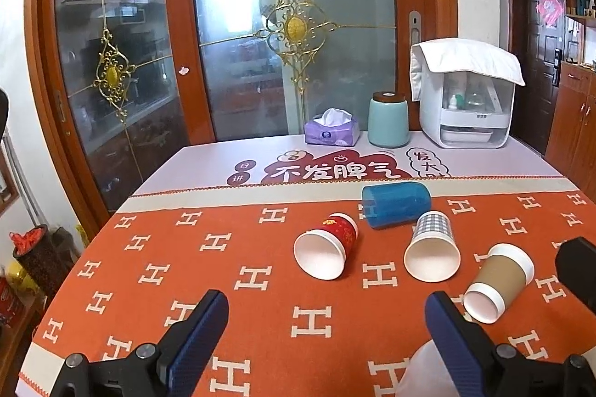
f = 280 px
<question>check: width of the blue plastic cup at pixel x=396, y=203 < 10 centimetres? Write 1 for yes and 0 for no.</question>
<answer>1</answer>
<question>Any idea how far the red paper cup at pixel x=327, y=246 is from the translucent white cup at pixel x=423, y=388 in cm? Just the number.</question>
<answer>21.4</answer>
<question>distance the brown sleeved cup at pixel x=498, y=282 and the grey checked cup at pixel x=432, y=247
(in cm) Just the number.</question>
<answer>9.9</answer>
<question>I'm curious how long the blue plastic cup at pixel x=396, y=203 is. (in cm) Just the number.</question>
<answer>11.7</answer>
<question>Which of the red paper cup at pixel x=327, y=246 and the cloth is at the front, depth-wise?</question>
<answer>red paper cup</answer>
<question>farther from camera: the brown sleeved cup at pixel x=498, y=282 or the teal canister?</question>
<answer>teal canister</answer>
